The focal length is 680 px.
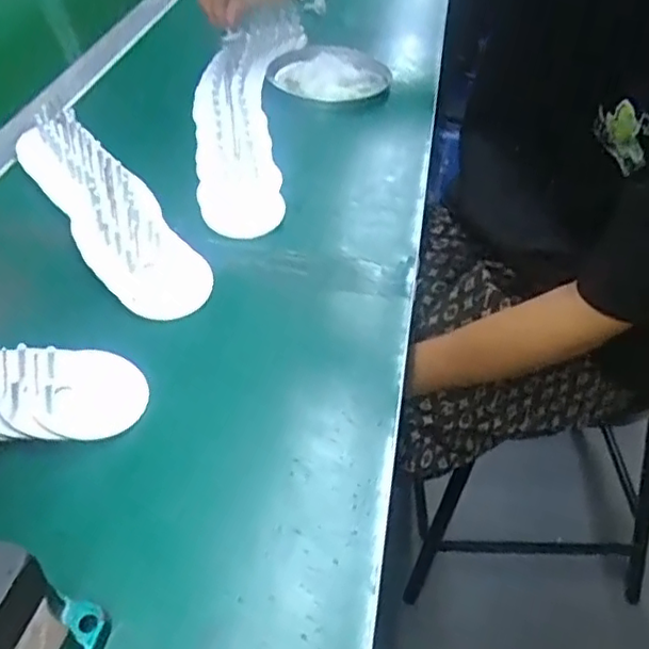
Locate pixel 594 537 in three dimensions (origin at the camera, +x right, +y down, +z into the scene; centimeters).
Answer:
(48.3, 38.2, 122.5)

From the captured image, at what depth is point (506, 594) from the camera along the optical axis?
1147mm

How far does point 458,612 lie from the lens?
1.16 meters

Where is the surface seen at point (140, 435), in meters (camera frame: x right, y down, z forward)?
(-0.101, 0.060, 0.373)

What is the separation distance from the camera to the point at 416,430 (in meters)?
0.71

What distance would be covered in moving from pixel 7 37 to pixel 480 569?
1411 millimetres

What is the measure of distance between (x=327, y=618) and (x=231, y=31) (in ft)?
1.85

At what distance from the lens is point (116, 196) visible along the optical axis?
18.90 inches

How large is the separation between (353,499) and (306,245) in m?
0.22

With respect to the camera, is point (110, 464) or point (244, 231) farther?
point (244, 231)

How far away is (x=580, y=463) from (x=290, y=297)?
887 mm

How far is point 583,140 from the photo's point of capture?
619 millimetres

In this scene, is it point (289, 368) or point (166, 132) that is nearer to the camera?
point (289, 368)

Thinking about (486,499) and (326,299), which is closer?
(326,299)

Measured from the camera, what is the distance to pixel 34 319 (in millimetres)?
433

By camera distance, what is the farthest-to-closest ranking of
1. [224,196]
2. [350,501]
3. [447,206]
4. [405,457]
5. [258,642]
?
[447,206]
[405,457]
[224,196]
[350,501]
[258,642]

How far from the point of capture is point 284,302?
46.2 cm

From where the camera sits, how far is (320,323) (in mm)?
448

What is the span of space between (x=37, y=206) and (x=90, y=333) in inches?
5.86

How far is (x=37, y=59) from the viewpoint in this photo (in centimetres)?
148.2

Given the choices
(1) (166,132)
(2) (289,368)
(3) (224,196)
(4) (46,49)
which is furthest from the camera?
(4) (46,49)

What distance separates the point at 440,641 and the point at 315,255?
3.033 ft

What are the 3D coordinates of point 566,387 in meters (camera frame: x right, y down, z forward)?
(0.255, 0.066, 0.720)
